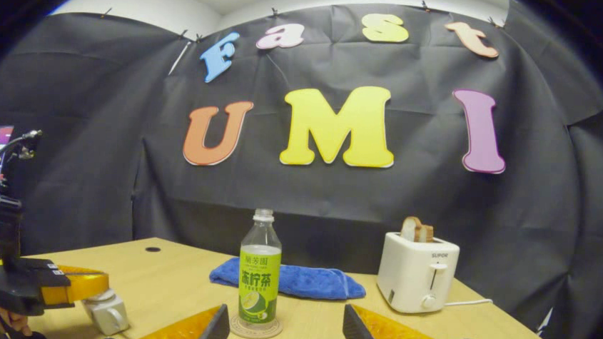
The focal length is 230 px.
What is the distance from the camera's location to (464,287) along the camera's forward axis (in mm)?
436

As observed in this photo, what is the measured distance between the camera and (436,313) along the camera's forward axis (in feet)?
1.05

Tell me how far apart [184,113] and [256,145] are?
530 millimetres

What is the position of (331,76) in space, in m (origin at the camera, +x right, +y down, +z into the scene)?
(0.113, -0.404, 0.790)

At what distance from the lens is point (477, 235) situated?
19.34 inches

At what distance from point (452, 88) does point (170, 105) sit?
1.31 m

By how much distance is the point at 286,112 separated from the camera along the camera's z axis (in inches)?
31.38

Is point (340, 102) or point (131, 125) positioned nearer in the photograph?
point (340, 102)

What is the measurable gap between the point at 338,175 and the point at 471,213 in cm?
42.5

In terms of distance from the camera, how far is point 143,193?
0.92m

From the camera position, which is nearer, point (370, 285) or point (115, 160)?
point (370, 285)

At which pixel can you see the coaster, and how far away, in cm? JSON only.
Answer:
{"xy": [251, 333], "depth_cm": 25.4}

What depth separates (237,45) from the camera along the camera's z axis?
105.7 centimetres

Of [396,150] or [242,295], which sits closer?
[242,295]

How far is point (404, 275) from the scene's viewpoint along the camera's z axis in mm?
357

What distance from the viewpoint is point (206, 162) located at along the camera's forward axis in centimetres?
84.9

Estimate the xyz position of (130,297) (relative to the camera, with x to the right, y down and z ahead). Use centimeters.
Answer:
(-33.6, 26.4, 28.0)

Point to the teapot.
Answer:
(108, 311)

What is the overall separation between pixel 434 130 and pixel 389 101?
18.2cm
